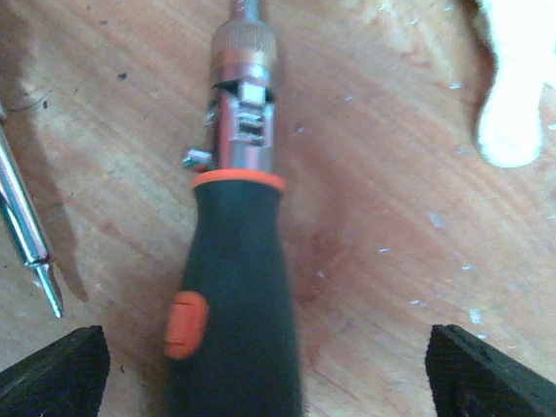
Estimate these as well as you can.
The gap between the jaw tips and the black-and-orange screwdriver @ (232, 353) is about 10mm.
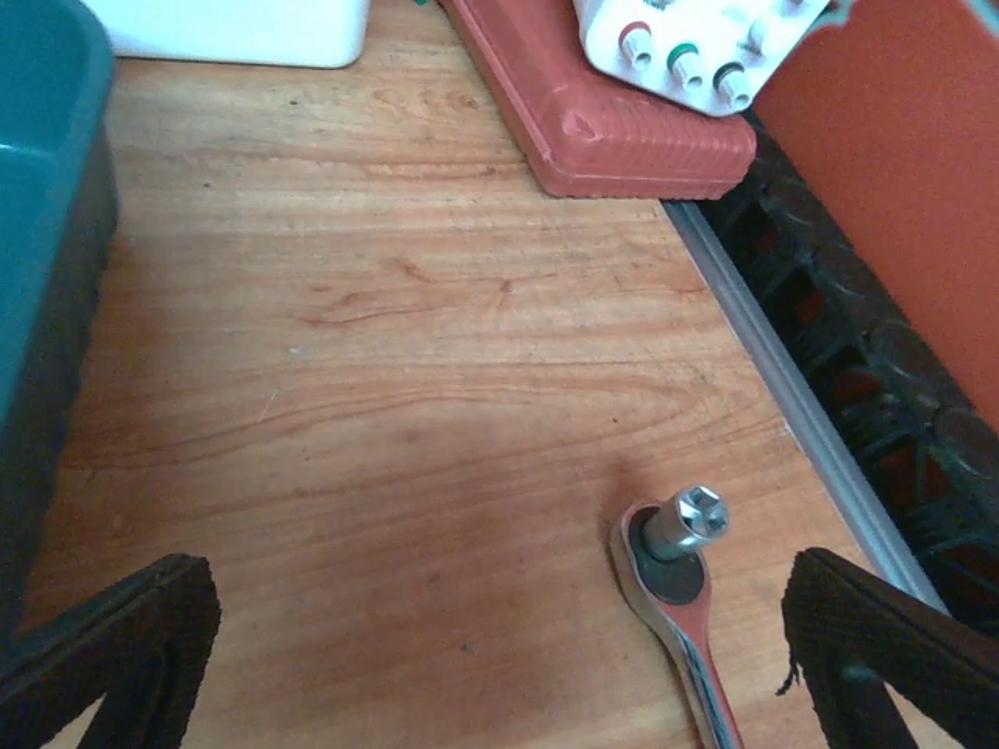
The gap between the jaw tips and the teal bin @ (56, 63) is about 211mm.
